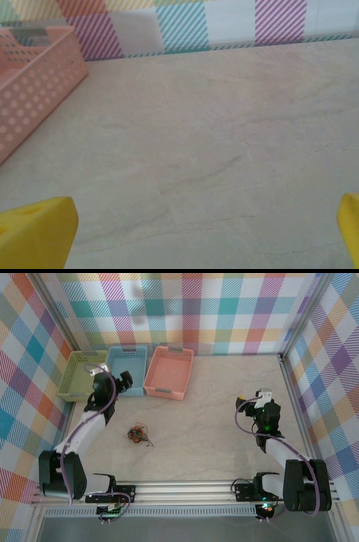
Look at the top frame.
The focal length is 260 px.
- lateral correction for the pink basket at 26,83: left
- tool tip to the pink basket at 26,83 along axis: 25 cm
